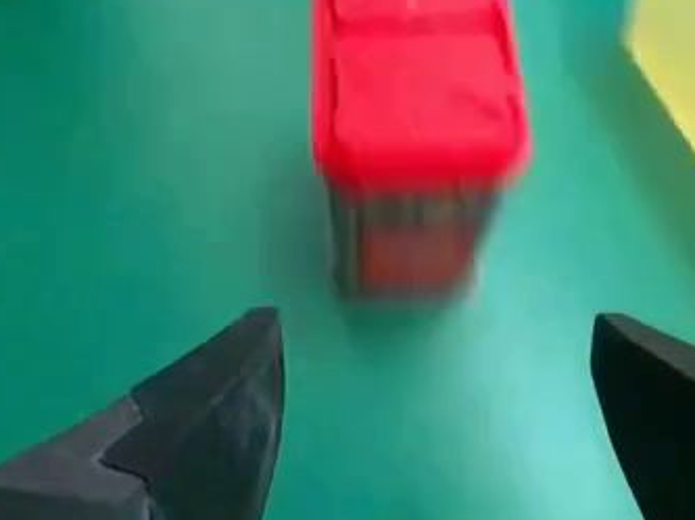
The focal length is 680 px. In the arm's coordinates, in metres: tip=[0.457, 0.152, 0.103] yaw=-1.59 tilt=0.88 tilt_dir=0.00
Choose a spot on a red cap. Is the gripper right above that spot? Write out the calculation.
Red cap: at (418, 78)
Going straight down, the gripper lands at: (429, 449)
Error right in the picture ≈ -0.004 m
Error up in the picture ≈ 0.053 m
Picture right, in the arm's axes = (cos(yaw), sin(yaw)) = (cos(-1.59), sin(-1.59)) = (-0.019, -1.000)
Picture up, in the arm's axes = (-sin(yaw), cos(yaw)) = (1.000, -0.019)
Move = error right × picture right + error up × picture up = -0.004 × (-0.019, -1.000) + 0.053 × (1.000, -0.019) = (0.053, 0.003) m
Goal = tip + move = (0.457, 0.152) + (0.053, 0.003) = (0.510, 0.155) m
Length of the move = √(0.053² + 0.003²) = 0.053 m
Lined up (within 0.02 m)? 0.053 ≥ 0.02, so no
